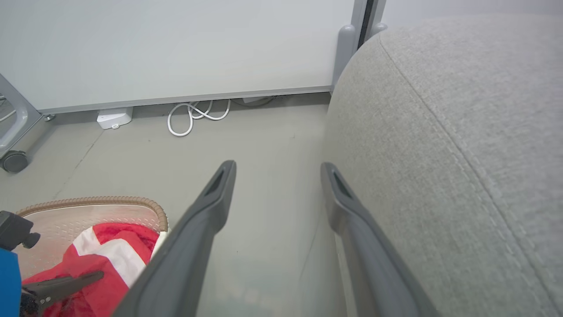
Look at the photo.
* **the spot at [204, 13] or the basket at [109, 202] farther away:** spot at [204, 13]
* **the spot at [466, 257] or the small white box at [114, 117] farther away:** small white box at [114, 117]
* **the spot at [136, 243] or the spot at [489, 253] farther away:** spot at [136, 243]
